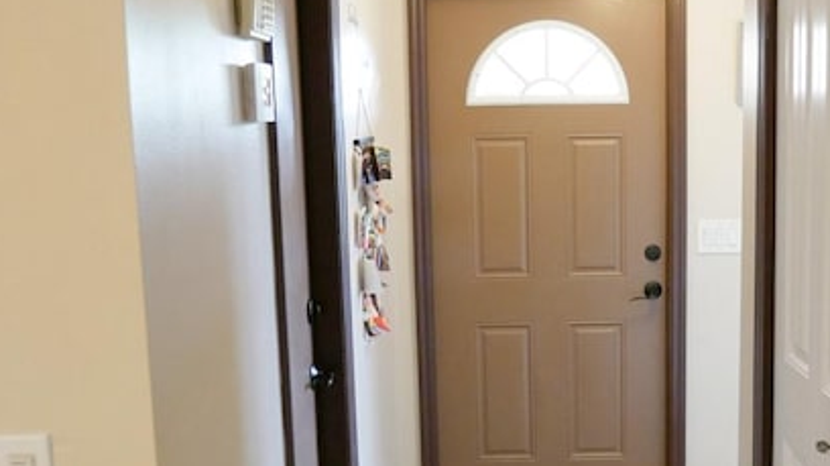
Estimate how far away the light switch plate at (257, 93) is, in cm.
189.9
